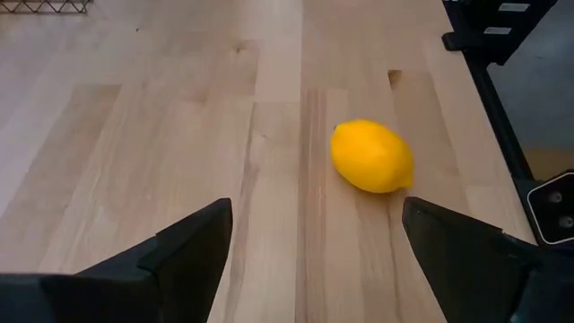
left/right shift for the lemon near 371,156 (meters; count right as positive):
0.048
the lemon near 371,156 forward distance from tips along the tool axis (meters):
0.101
